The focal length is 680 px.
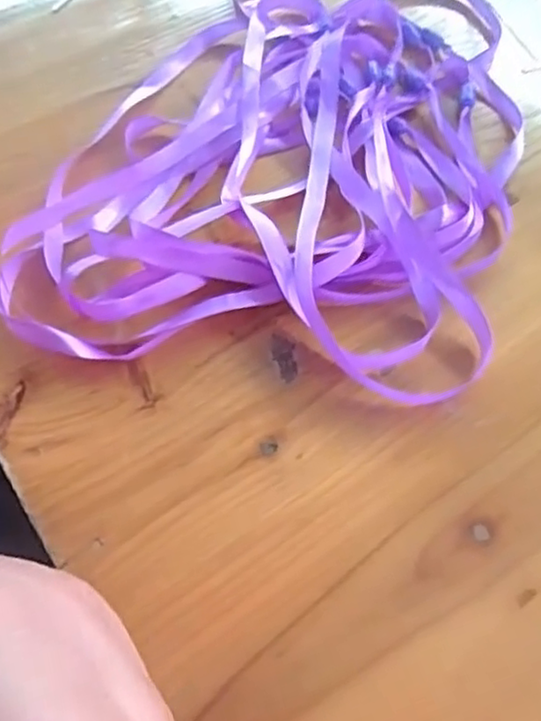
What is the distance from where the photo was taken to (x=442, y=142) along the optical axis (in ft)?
1.159

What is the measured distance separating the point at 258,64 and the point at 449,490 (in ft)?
0.788

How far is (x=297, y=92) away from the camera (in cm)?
35.9

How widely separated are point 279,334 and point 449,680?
14.6cm

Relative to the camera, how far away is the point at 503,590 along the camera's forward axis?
0.789 ft

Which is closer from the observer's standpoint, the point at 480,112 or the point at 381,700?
the point at 381,700

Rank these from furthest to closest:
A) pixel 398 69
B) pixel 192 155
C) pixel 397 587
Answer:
pixel 398 69 > pixel 192 155 > pixel 397 587

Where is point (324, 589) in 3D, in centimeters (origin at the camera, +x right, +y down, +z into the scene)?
(1.9, 8.1, 24.1)

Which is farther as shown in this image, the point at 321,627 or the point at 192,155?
the point at 192,155

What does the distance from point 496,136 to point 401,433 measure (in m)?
0.181

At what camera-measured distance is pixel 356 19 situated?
39.2 centimetres

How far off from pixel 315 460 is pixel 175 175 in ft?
0.536

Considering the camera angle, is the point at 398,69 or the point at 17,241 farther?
the point at 398,69

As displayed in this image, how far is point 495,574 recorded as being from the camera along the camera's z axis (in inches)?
9.59

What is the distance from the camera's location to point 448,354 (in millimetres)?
290

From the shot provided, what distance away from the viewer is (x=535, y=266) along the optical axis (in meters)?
0.313

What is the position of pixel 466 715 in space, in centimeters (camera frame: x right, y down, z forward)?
(6.2, 11.3, 21.9)

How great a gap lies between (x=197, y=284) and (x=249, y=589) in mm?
129

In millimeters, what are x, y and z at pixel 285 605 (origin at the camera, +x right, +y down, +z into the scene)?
(5, 86, 239)

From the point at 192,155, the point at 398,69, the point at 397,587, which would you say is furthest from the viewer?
the point at 398,69

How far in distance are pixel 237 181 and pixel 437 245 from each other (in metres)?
0.103

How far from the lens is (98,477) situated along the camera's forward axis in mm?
262

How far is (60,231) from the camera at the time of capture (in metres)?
0.317
